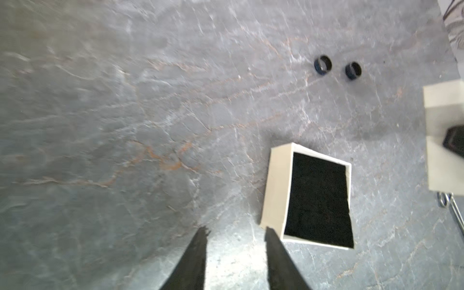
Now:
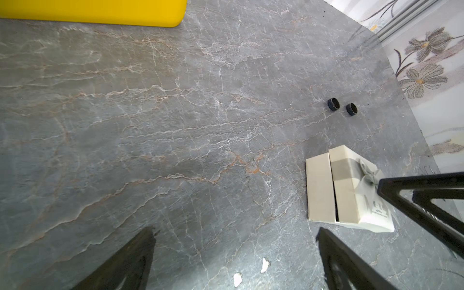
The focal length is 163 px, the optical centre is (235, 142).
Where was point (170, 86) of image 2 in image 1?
[38, 52]
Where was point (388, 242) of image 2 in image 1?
[377, 245]
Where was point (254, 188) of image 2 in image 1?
[171, 190]
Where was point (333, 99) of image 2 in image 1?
[324, 58]
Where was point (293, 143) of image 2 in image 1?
[245, 125]
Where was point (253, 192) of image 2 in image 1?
[168, 195]
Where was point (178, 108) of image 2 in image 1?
[50, 84]
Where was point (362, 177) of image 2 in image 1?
moved
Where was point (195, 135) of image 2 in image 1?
[77, 122]
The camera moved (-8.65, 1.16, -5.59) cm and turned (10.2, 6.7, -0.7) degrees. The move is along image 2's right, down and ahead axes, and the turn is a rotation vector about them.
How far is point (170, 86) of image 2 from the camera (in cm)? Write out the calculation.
In image 1: (38, 52)
Lens distortion: small, but non-square pixels can throw off triangulation
Estimated depth: about 16.3 cm
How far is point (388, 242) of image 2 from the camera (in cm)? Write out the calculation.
In image 1: (377, 245)
Lens distortion: small, but non-square pixels can throw off triangulation
Estimated depth: about 24.8 cm
